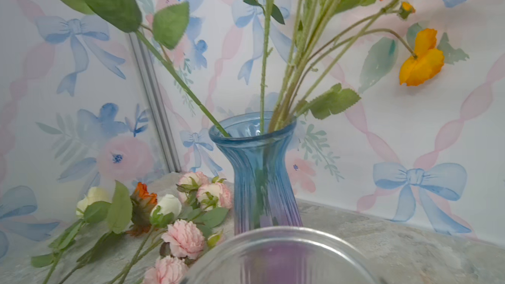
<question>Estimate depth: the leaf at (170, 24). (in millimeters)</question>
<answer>The depth is 244mm.</answer>
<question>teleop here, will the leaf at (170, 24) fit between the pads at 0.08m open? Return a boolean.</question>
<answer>True</answer>
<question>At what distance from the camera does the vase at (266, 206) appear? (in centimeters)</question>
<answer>Its depth is about 30.6cm.</answer>
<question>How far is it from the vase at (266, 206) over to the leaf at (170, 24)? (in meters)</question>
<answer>Around 0.204m.</answer>
